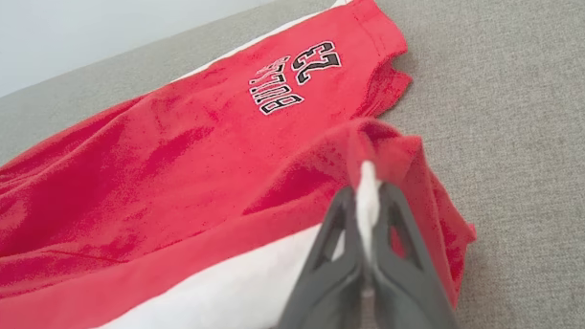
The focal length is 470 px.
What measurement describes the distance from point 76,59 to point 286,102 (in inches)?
24.16

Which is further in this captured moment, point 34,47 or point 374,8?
point 34,47

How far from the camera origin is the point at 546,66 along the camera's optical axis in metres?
0.24

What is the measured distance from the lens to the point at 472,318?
0.17 m

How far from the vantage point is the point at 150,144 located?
0.33 m

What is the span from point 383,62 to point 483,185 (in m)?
0.11

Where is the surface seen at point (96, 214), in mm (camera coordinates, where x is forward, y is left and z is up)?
(317, 118, -31)

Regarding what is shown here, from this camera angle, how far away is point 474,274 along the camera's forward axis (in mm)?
184

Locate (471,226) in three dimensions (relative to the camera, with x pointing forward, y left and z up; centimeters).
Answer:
(19.6, -7.8, -2.7)

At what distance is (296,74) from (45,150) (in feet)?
0.58

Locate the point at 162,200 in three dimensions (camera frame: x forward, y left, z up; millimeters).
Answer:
(299, 75, -21)

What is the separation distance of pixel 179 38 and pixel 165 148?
0.19 meters

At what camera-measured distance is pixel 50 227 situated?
312 mm

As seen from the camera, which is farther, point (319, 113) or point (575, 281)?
point (319, 113)

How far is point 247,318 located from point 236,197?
140 millimetres

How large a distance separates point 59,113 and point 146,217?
22.6 centimetres

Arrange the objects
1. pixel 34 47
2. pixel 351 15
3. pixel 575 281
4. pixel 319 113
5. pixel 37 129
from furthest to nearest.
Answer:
pixel 34 47 → pixel 37 129 → pixel 351 15 → pixel 319 113 → pixel 575 281

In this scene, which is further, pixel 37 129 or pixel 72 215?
pixel 37 129

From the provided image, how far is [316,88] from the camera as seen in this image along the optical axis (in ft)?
0.97

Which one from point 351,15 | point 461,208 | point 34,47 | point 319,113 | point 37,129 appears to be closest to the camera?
point 461,208

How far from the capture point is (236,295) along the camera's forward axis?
13.1 centimetres

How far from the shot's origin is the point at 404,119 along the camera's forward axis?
0.26 m

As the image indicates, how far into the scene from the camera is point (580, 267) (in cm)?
16.5
